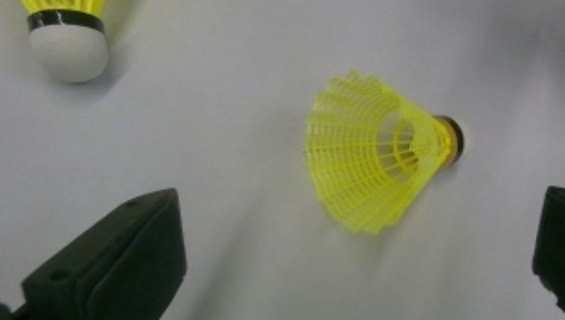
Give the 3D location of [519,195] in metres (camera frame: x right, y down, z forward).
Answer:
(0.133, 0.020, 0.204)

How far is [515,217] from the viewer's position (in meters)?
0.198

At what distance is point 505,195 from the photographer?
20.2 centimetres

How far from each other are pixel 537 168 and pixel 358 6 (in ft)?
0.474

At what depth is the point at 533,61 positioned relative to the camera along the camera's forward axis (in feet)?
0.825

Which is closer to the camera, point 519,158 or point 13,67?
point 13,67

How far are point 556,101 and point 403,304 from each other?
7.14 inches

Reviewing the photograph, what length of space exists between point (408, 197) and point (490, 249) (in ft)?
0.224

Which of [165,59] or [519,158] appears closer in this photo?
[165,59]

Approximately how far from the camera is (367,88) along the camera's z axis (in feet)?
0.524

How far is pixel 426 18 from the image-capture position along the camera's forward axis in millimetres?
244

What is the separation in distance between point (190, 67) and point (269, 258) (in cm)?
9.9

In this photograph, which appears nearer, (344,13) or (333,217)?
(333,217)

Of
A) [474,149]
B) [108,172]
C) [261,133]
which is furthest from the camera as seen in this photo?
[474,149]

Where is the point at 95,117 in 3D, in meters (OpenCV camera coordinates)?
(-0.079, -0.018, 0.173)

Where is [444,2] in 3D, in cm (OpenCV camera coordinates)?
(10.8, -10.5, 25.4)

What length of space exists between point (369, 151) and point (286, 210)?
0.166ft

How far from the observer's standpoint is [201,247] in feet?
0.523

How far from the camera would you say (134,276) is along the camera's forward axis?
0.074 meters

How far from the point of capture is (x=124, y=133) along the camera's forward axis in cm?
17.3

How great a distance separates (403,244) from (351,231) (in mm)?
27

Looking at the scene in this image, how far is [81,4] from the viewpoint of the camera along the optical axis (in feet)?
0.539

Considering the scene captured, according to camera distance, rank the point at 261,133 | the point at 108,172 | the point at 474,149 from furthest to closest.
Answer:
the point at 474,149, the point at 261,133, the point at 108,172
